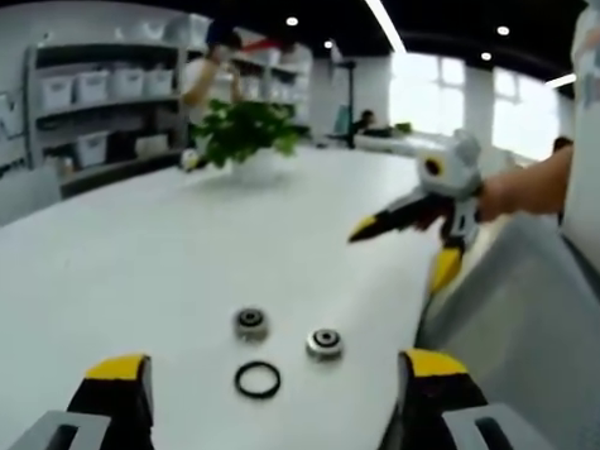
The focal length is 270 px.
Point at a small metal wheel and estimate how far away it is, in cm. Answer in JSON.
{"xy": [324, 345], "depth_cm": 25.8}
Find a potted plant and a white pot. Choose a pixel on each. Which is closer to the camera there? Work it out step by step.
Potted plant: pixel (241, 133), depth ≈ 79.8 cm
White pot: pixel (255, 171), depth ≈ 88.4 cm
Depths: 79.8 < 88.4
Answer: potted plant
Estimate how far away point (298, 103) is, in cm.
425.5
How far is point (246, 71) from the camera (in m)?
3.10
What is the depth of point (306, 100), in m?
4.45
